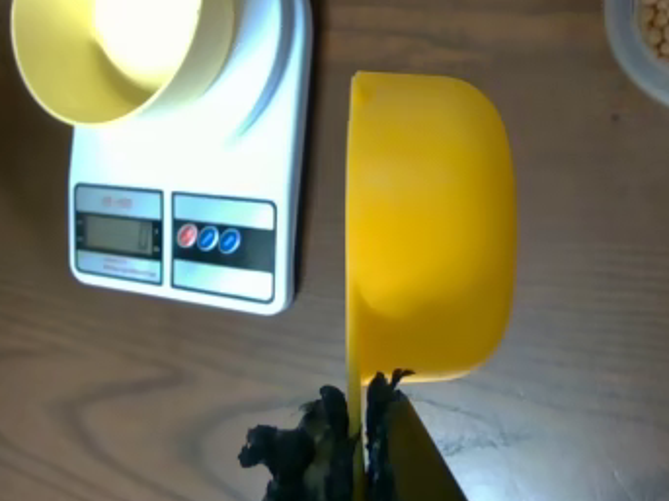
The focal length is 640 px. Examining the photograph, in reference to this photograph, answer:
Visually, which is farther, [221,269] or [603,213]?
[221,269]

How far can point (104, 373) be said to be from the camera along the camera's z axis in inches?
15.96

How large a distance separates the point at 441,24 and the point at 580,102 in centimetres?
7.9

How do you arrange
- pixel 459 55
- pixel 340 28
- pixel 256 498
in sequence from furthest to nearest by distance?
pixel 256 498
pixel 340 28
pixel 459 55

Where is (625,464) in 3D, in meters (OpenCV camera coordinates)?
(0.131, 0.096, 0.287)

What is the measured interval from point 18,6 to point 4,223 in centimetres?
17.4

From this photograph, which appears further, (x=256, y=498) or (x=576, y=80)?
(x=256, y=498)

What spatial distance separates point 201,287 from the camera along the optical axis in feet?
1.170

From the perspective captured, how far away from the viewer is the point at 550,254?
29.8cm

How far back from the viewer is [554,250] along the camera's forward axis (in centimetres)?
29.7

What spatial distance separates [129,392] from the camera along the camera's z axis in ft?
1.303

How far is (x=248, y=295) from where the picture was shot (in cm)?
34.4

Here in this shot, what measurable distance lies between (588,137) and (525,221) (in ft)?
0.158

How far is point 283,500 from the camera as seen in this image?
0.230ft

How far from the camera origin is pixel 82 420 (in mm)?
413

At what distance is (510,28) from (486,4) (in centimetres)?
1.7

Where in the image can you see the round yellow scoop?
(433, 223)

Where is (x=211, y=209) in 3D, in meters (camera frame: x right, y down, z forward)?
(-0.067, -0.023, 0.347)
